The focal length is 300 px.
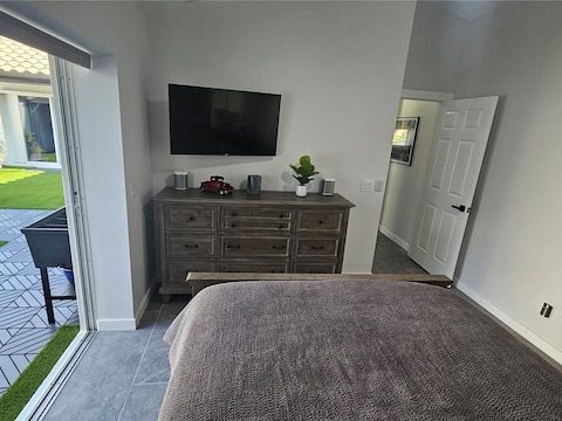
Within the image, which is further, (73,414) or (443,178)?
(443,178)

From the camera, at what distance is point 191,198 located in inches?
97.2

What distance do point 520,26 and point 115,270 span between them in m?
4.01

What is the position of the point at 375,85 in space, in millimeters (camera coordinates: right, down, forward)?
(880, -1171, 2841)

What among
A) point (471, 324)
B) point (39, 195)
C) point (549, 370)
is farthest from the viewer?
point (39, 195)

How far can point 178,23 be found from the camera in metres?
2.47

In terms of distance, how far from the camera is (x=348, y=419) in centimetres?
86

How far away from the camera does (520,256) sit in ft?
8.79

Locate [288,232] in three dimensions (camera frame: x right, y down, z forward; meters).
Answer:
(0.06, 0.19, 2.62)

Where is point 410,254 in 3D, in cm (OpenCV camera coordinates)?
(174, 59, 410)

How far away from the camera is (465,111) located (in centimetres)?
317

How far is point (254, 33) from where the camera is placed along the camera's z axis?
258cm

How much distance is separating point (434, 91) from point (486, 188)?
123 cm

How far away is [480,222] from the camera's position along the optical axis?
3113 millimetres

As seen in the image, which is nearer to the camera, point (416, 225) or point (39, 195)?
point (416, 225)

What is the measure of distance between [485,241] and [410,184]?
1478mm

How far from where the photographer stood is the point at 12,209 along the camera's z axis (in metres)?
4.64

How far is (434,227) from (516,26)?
2064 mm

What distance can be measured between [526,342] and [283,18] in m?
3.42

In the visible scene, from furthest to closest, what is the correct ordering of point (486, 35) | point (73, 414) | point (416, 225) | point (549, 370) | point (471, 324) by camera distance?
point (416, 225), point (486, 35), point (73, 414), point (471, 324), point (549, 370)

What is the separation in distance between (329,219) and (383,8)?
191 cm

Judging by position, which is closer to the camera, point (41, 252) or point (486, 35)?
point (41, 252)

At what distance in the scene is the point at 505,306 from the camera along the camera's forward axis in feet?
9.21
